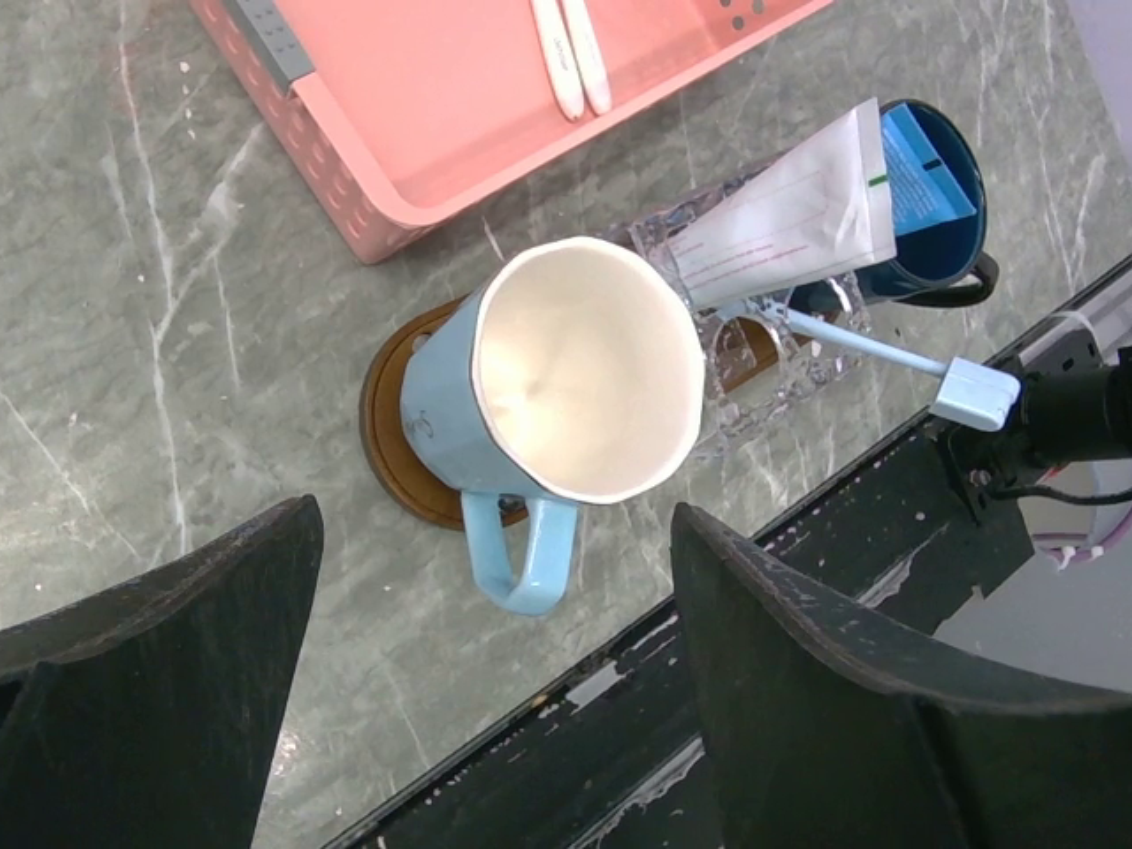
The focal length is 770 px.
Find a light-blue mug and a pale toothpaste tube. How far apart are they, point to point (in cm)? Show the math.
Light-blue mug: pixel (556, 375), depth ≈ 30.3 cm
Pale toothpaste tube: pixel (795, 230), depth ≈ 24.8 cm
Difference in the image plane ≈ 8.7 cm
Depth difference = 30.3 − 24.8 = 5.5 cm
Distance = √(difference in the image plane² + depth difference²) = √(8.7² + 5.5²) = 10.3 cm
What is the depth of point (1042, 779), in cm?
4.8
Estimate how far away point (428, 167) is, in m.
0.366
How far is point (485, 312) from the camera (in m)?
0.220
